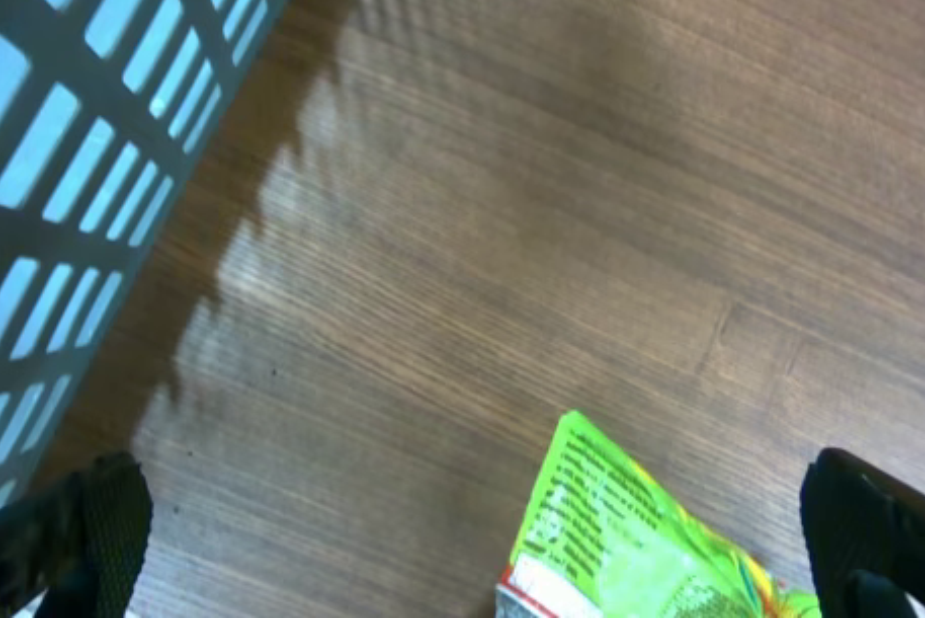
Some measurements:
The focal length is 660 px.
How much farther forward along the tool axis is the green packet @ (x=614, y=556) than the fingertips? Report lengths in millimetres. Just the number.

104

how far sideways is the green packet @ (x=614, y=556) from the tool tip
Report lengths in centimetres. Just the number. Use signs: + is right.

5.2

